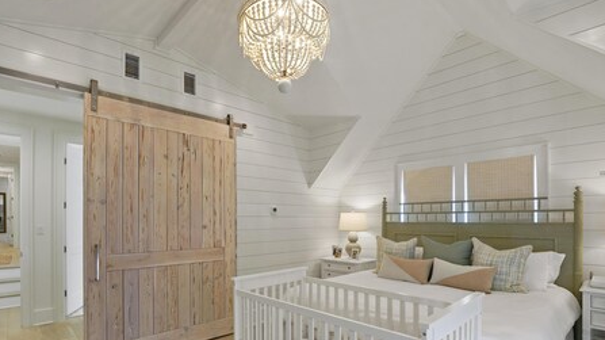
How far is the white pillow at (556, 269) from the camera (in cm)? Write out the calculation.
Edge pixels: (552, 251), (552, 284)
True size ≈ 27.0 cm
Apparent size = 284 - 251 = 33 px
Focal length ≈ 340 px
Distance = focal length × true size / apparent size = 340 × 27.0 / 33 = 278.2 cm
